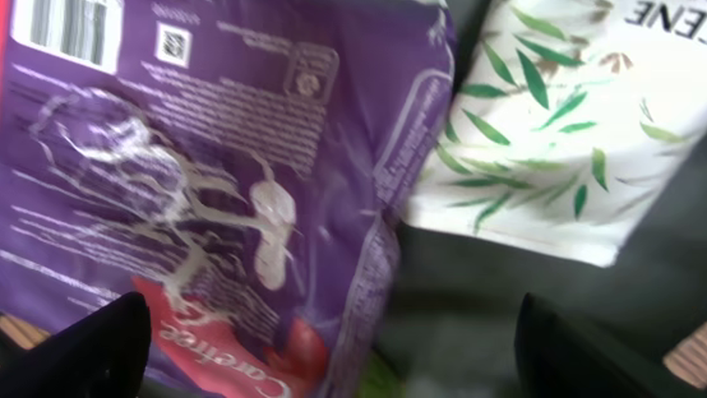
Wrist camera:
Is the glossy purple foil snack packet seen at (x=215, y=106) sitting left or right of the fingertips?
left
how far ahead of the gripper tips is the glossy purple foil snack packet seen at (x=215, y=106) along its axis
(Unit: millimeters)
24
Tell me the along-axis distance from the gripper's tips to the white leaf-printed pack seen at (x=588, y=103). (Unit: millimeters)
25
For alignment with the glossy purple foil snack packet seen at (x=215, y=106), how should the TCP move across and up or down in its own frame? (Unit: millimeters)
25 to the left / 42 up
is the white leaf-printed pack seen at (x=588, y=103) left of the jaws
no
